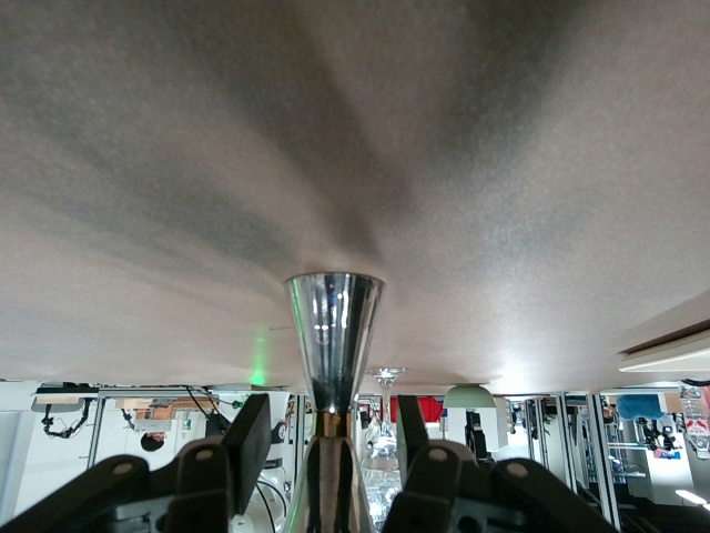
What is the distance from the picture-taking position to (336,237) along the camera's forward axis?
0.396 ft

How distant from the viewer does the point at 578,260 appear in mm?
141

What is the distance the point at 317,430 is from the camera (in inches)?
6.02

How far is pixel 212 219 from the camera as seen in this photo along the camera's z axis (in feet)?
0.358

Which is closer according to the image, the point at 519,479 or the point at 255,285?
the point at 519,479

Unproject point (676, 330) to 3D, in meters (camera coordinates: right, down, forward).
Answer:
(0.206, 0.038, 0.277)

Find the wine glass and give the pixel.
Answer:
[385, 383]

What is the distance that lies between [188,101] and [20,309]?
206 millimetres

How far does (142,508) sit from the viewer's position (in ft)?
0.339

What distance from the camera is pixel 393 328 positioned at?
26.2 cm

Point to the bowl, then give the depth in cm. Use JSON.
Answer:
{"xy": [470, 396], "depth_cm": 106.5}

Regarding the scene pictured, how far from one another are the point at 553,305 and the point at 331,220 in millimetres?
141

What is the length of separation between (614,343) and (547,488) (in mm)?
284

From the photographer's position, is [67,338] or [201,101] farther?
[67,338]

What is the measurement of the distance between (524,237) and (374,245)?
0.140ft

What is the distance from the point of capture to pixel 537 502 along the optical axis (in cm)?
9.5

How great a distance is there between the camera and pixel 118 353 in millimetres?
388

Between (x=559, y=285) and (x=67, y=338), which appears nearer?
(x=559, y=285)

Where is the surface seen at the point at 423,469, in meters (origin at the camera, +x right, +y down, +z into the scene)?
(0.017, 0.051, 0.109)
